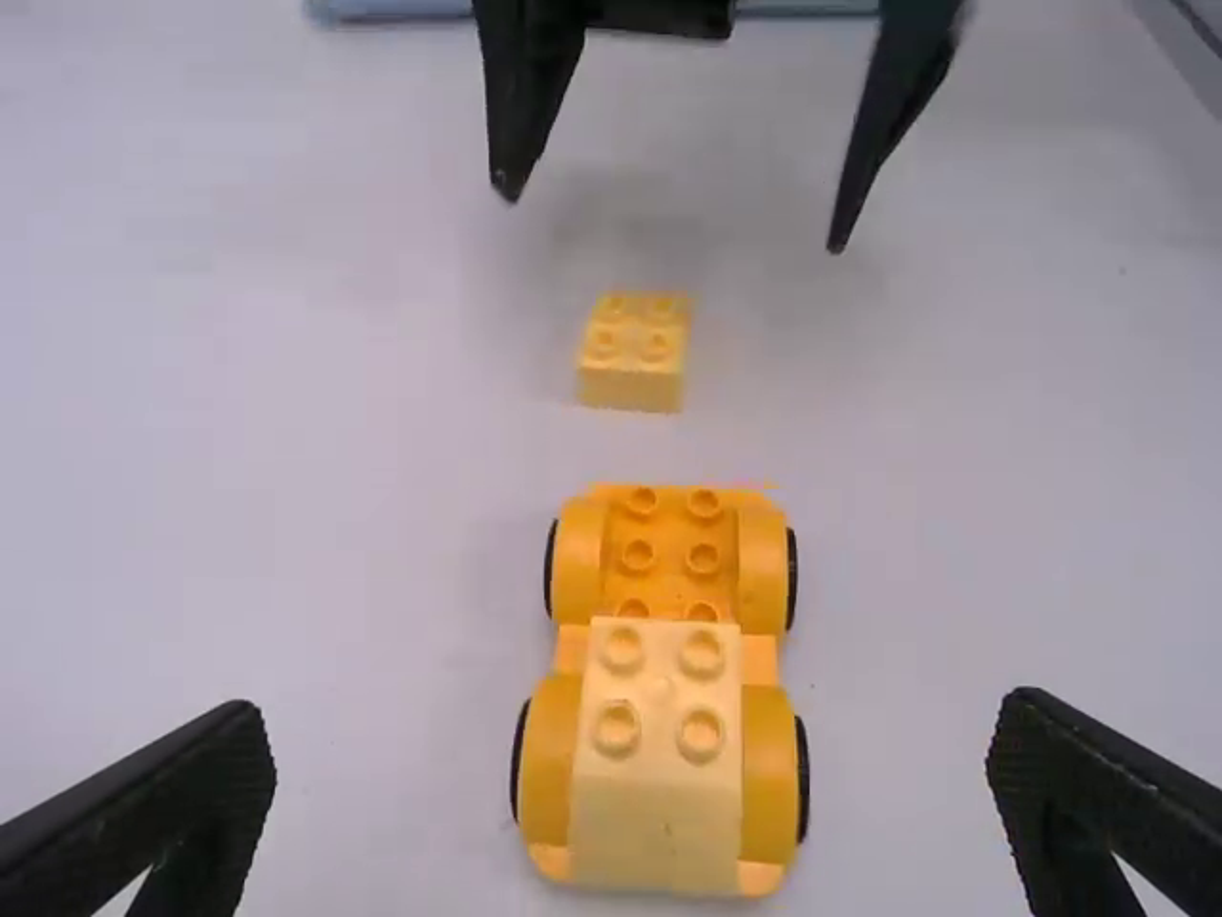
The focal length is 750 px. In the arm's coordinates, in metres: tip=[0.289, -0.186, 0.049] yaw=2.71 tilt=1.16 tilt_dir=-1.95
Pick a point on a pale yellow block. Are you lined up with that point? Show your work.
Pale yellow block: at (655, 803)
Where the gripper would land, going straight down: (668, 843)
Gap right in the image ≈ -0.002 m
Gap up in the image ≈ 0.006 m
Image right, in the arm's axes = (cos(yaw), sin(yaw)) = (cos(2.71), sin(2.71)) = (-0.908, 0.418)
Image up, in the arm's axes = (-sin(yaw), cos(yaw)) = (-0.418, -0.908)
Move = gap right × image right + gap up × image up = -0.002 × (-0.908, 0.418) + 0.006 × (-0.418, -0.908) = (-0.001, -0.006) m
Goal = tip + move = (0.289, -0.186) + (-0.001, -0.006) = (0.288, -0.192) m
Length of the move = √((-0.001)² + (-0.006)²) = 0.006 m
Lined up (within 0.02 m)? 0.006 < 0.02, so yes
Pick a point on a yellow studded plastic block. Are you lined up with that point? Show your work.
Yellow studded plastic block: at (634, 344)
Where the gripper would land, going straight down: (668, 843)
Gap right in the image ≈ -0.006 m
Gap up in the image ≈ 0.149 m
Image right, in the arm's axes = (cos(yaw), sin(yaw)) = (cos(2.71), sin(2.71)) = (-0.908, 0.418)
Image up, in the arm's axes = (-sin(yaw), cos(yaw)) = (-0.418, -0.908)
Move = gap right × image right + gap up × image up = -0.006 × (-0.908, 0.418) + 0.149 × (-0.418, -0.908) = (-0.057, -0.138) m
Goal = tip + move = (0.289, -0.186) + (-0.057, -0.138) = (0.232, -0.324) m
Length of the move = √((-0.057)² + (-0.138)²) = 0.149 m
Lined up (within 0.02 m)? 0.149 ≥ 0.02, so no
